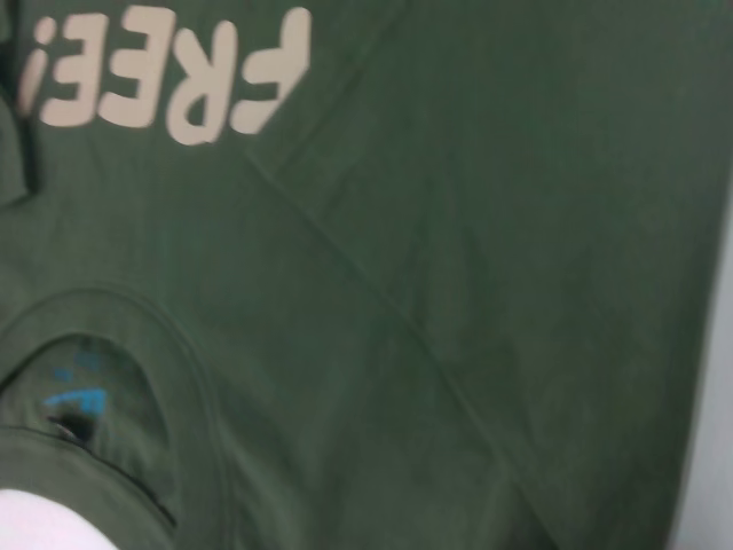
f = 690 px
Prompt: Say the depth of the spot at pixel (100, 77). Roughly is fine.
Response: The z-distance from the camera to the spot at pixel (100, 77) is 32 centimetres.

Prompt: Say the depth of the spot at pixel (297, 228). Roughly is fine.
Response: The z-distance from the camera to the spot at pixel (297, 228) is 26 centimetres.

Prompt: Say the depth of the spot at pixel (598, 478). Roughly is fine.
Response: The z-distance from the camera to the spot at pixel (598, 478) is 19 centimetres.

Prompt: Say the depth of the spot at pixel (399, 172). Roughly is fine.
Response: The z-distance from the camera to the spot at pixel (399, 172) is 24 centimetres.

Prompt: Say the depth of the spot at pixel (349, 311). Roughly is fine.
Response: The z-distance from the camera to the spot at pixel (349, 311) is 24 centimetres.

